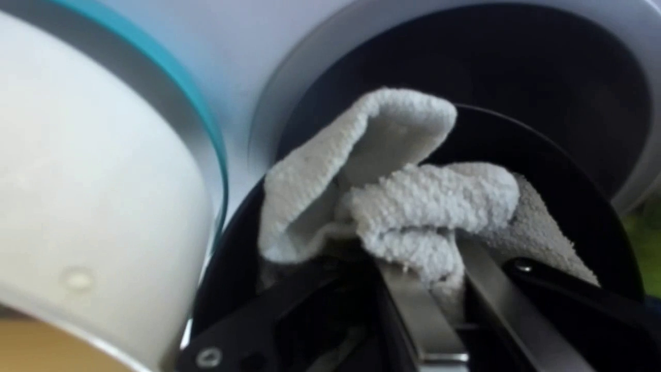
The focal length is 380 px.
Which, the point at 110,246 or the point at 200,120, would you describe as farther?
the point at 200,120

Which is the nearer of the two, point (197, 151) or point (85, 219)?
point (85, 219)

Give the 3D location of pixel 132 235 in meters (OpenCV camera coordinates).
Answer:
(-0.047, 0.011, 0.090)

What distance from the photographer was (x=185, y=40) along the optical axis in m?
0.122

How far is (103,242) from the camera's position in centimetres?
8.3

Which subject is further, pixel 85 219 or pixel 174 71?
pixel 174 71

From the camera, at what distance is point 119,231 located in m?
0.087

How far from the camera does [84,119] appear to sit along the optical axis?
0.092 meters

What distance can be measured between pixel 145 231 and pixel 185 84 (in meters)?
0.058

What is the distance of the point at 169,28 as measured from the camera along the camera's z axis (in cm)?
12.0

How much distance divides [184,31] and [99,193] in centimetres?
6.1

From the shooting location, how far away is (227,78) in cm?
13.3

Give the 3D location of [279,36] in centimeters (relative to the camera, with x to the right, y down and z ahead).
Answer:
(-1.7, -5.0, 12.5)

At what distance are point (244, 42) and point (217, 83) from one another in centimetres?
1.9

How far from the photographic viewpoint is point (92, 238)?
0.268 feet

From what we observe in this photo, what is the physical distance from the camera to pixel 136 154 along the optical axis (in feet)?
0.329

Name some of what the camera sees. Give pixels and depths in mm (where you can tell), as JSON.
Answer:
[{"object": "black bowl", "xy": [579, 199]}, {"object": "cream pot", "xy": [98, 207], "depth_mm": 86}, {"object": "white towel", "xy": [439, 199]}, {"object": "round dark sink", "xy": [517, 57]}]
